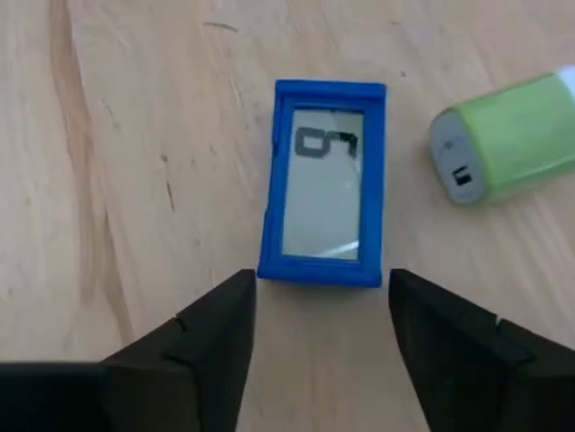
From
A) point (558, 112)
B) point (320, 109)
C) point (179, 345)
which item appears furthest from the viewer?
point (320, 109)

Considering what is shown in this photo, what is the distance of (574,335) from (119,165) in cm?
15.6

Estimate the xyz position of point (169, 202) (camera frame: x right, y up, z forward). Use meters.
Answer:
(-0.040, 0.005, 0.132)

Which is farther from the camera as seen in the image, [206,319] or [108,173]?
[108,173]

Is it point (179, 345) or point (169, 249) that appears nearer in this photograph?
point (179, 345)

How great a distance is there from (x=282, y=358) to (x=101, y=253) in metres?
0.069

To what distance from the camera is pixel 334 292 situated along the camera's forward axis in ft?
0.400

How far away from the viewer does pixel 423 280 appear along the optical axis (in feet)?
0.316

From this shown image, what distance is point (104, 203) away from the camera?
133 mm

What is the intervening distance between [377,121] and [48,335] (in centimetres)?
12.5

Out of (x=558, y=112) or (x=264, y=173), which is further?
(x=264, y=173)

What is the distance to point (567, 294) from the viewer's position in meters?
0.117

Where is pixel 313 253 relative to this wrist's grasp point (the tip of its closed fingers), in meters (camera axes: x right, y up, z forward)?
(-0.003, 0.008, 0.004)

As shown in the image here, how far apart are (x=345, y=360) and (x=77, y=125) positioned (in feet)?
0.406

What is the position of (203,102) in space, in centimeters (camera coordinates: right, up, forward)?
(-3.0, 4.1, 13.9)

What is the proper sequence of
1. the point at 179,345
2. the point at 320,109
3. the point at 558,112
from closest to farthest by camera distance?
the point at 179,345 < the point at 558,112 < the point at 320,109

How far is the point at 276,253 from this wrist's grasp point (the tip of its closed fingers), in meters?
0.016

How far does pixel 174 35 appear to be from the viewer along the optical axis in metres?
0.146

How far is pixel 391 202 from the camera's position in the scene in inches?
5.01

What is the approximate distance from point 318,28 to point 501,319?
0.117 meters

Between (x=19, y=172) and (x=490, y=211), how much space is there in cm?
16.3

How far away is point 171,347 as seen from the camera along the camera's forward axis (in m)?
0.062

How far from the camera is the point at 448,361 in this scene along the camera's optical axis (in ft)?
0.244

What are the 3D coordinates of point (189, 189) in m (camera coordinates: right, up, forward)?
(-0.033, 0.009, 0.132)

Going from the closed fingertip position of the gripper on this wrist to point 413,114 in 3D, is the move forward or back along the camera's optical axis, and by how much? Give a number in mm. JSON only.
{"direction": "forward", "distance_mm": 24}

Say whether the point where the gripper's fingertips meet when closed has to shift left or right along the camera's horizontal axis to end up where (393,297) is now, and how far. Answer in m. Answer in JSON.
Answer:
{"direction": "right", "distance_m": 0.018}

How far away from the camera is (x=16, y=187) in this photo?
0.136 metres
